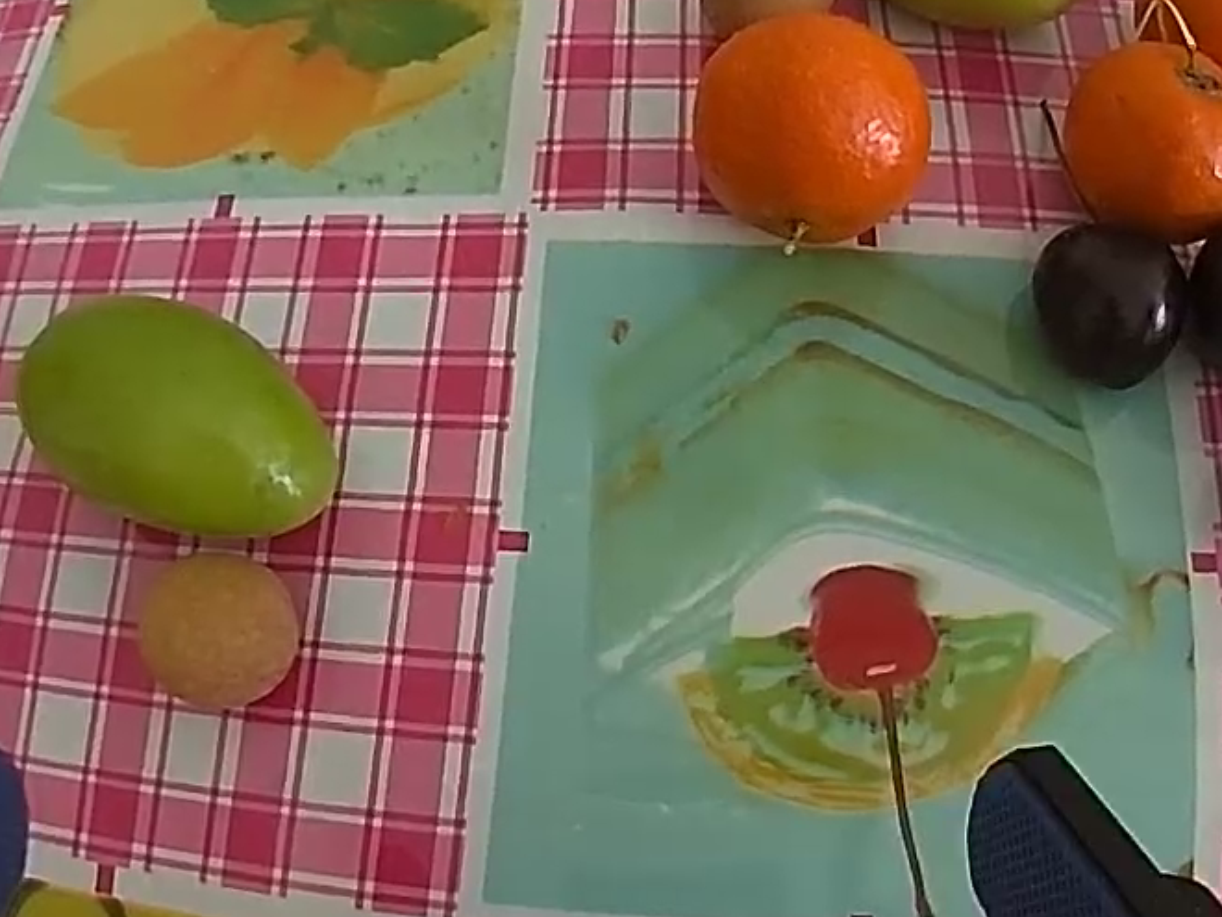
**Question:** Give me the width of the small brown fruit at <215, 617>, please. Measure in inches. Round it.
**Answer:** Approx. 1 inch.

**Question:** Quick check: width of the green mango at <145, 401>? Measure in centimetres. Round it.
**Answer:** Approx. 3 centimetres.

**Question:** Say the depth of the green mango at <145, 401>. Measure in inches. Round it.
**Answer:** Approx. 7 inches.

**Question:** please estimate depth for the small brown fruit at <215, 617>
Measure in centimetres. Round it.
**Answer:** Approx. 17 centimetres.

